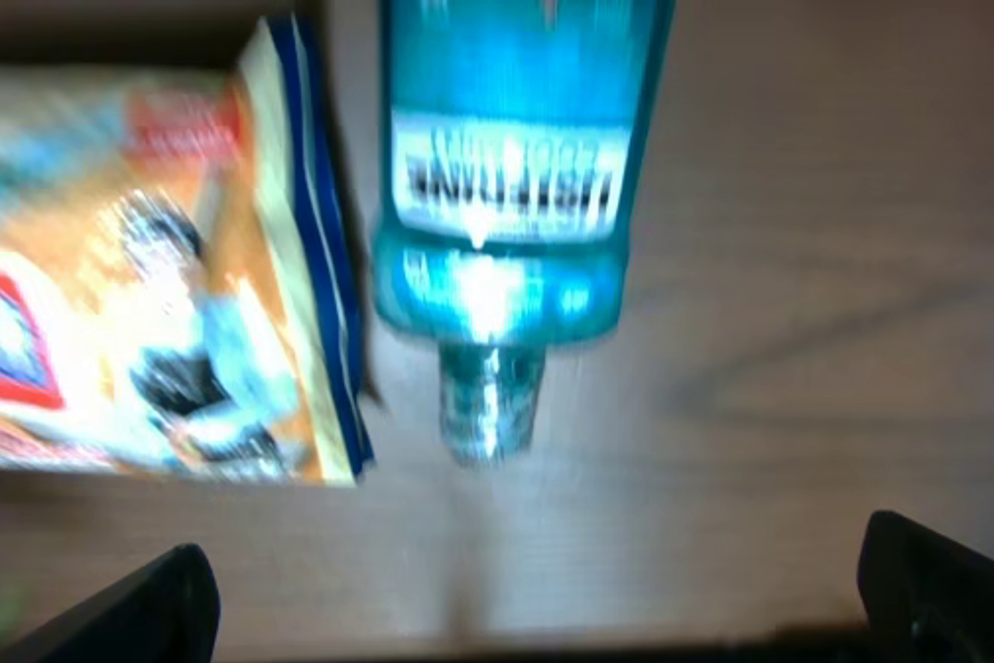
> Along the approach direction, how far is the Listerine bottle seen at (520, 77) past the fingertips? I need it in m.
The Listerine bottle seen at (520, 77) is 0.075 m ahead.
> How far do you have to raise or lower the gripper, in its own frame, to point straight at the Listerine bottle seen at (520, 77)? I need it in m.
In the gripper's own frame, the vertical correction needed to align with the Listerine bottle seen at (520, 77) is 0.068 m up.
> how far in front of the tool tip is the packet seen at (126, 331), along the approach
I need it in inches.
It's 2.8 in.
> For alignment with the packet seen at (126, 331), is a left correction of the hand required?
Yes.
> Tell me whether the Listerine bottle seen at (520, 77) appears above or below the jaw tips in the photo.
In the photo, the Listerine bottle seen at (520, 77) is above the jaw tips.
